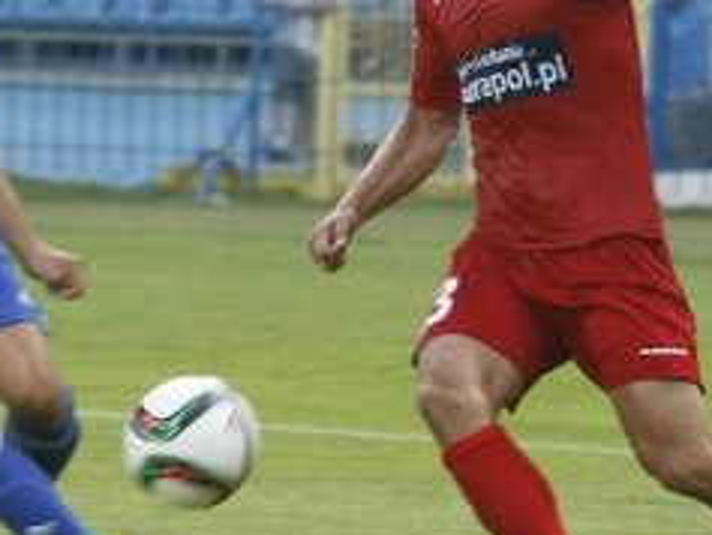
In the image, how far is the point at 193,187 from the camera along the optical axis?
29726mm

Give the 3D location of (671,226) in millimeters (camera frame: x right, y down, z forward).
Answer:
(2107, -270, 26779)

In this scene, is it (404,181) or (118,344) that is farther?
(118,344)

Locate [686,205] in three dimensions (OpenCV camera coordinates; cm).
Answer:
(237, -44, 2876)

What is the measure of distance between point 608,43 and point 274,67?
2040cm

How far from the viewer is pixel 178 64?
3055cm

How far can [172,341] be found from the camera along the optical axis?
18175mm

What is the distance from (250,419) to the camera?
32.6 ft

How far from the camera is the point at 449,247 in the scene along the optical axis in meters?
23.9

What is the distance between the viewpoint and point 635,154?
366 inches

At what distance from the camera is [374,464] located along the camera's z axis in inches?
540

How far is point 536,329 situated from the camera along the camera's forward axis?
364 inches

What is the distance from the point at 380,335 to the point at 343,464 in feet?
16.2

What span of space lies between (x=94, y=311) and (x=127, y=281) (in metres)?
1.72

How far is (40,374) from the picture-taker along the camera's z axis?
9526mm

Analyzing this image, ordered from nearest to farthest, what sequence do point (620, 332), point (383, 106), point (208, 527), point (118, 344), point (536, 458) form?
point (620, 332) → point (208, 527) → point (536, 458) → point (118, 344) → point (383, 106)

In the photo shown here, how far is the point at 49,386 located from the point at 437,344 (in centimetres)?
99

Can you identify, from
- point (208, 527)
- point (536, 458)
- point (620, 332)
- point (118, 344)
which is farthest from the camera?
point (118, 344)

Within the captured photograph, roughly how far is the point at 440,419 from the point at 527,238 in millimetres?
465

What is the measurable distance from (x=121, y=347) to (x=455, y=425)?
8.89 m

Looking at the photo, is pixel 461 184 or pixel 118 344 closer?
pixel 118 344

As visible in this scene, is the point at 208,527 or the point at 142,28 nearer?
the point at 208,527

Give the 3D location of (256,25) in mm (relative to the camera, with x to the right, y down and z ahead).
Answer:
(-733, -1786, 29623)
